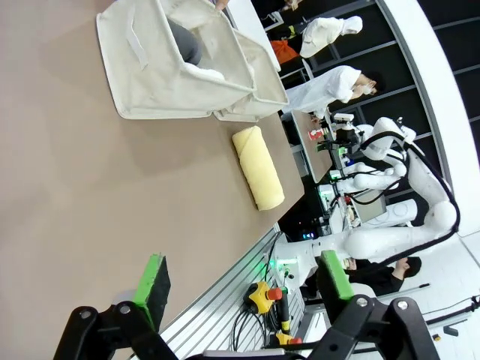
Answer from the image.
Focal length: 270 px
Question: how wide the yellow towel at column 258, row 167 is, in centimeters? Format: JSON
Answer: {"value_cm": 8}

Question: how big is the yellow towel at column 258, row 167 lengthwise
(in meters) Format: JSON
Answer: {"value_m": 0.21}

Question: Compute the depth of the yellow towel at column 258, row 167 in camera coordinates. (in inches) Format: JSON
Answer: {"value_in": 26}

